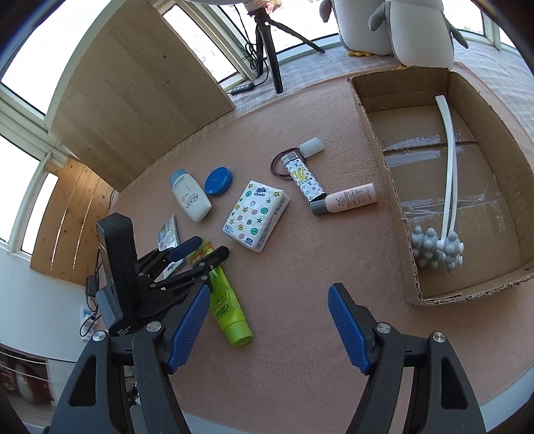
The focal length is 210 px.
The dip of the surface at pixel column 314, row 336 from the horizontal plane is 0°.
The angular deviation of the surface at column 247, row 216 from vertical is 89°.
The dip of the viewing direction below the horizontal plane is 53°.
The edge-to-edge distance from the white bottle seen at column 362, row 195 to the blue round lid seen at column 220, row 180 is 14.3 cm.
